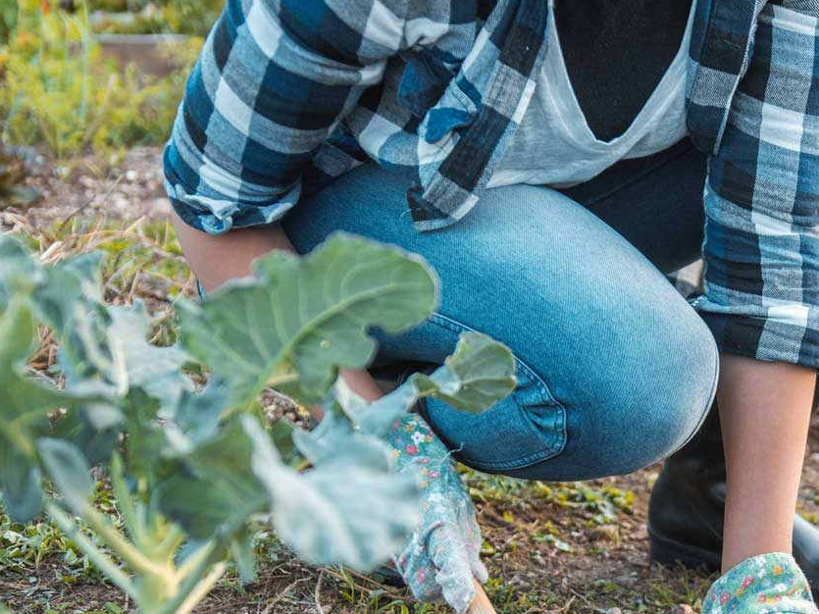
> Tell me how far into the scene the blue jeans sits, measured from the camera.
1.58 m.
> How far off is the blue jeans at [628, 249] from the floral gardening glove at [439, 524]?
0.31 m.
